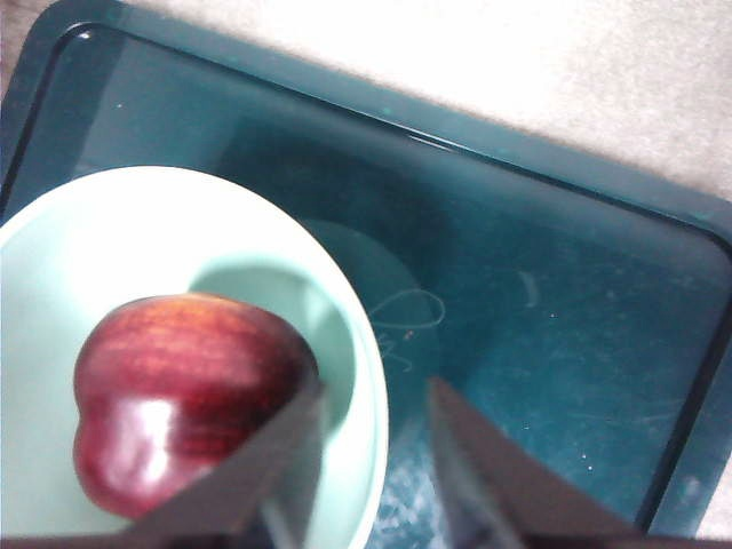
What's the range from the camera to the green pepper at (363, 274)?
This image doesn't seem to have a green pepper in it.
Give the pixel coordinates of a bowl.
(68, 251)
Locate a plum and estimate the distance from the camera (millimetres).
(184, 395), 117 millimeters
